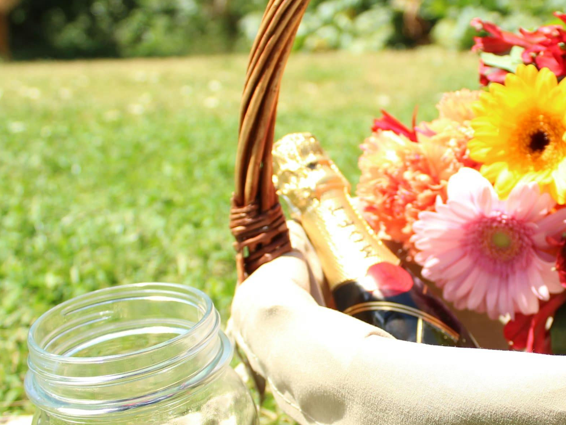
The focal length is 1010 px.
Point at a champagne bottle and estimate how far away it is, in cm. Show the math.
Location: (359, 250)
Edge pixels: (274, 145), (442, 346)
Size in pixels = sqrt((442 - 274)^2 + (346 - 145)^2) = 262 px
True size ≈ 17.0 cm
Depth = focal length * true size / size in pixels = 1010 * 17.0 / 262 = 65.5 cm
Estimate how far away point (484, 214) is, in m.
0.572
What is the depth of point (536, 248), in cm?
57.9
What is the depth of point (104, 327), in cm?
57.2
